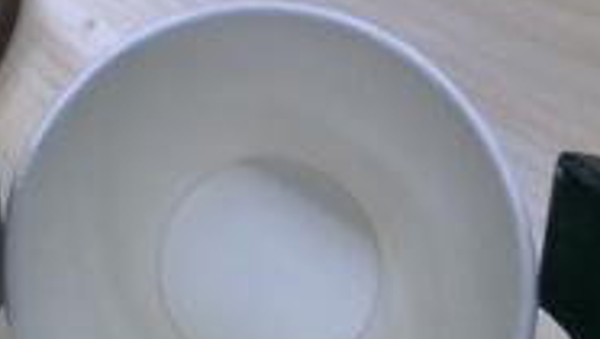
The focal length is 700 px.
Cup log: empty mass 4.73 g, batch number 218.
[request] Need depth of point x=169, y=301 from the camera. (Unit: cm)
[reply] 16.4 cm
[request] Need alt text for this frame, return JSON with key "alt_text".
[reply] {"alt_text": "View down into an empty white cup on a light wood-grain surface, with a dark object at the right edge."}
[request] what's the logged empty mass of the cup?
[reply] The cup's logged empty mass is 4.73 g.
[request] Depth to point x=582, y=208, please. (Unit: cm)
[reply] 9.4 cm
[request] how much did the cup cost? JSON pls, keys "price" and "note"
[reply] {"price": null, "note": "Can't tell the price from the photo."}
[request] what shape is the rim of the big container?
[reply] round, cut off at the bottom
